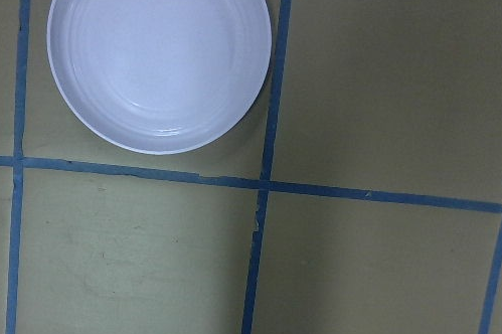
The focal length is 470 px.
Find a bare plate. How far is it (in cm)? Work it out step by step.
Location: (161, 49)
Opposite edges: (48, 54), (271, 54)
Span in pixels = 271 - 48 = 223 px
Physical span ~ 20.4 cm
Distance = focal length * physical span / span in pixels = 470 * 20.4 / 223 = 43.0 cm
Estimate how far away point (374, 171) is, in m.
0.457
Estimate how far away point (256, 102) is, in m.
0.448
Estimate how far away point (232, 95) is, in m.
0.441
